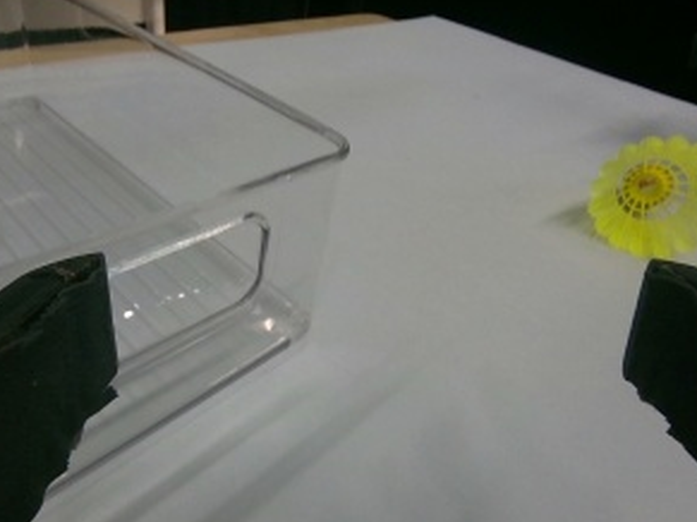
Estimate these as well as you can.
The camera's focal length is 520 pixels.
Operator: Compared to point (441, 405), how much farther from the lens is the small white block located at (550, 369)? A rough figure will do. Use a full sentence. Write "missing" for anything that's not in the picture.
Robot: missing
Operator: Along the viewing direction, how far away is point (523, 77)? A rough figure will do. Use a full sentence.
Robot: The distance from the camera to point (523, 77) comes out to 53 centimeters.
Operator: depth from camera for point (568, 417)
A rough figure will do. Use a full sentence.
Robot: The depth of point (568, 417) is 20 centimeters.
